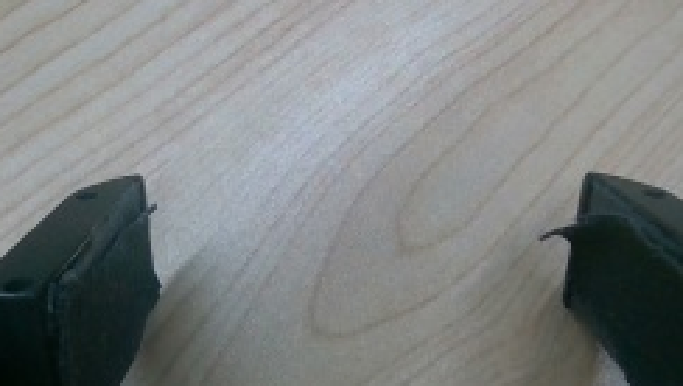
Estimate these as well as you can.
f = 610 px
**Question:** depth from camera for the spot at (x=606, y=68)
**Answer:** roughly 13.2cm

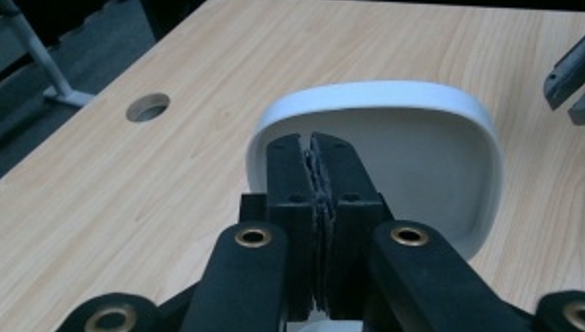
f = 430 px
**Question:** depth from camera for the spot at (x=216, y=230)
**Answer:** roughly 32.2cm

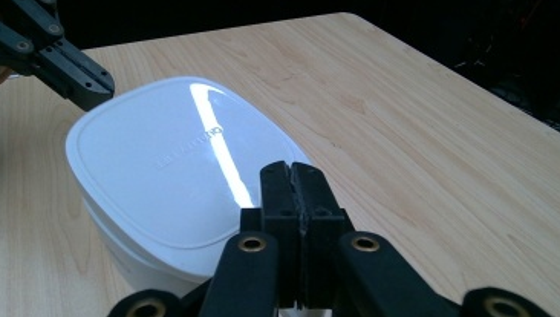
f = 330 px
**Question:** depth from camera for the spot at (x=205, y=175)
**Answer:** roughly 12.0cm

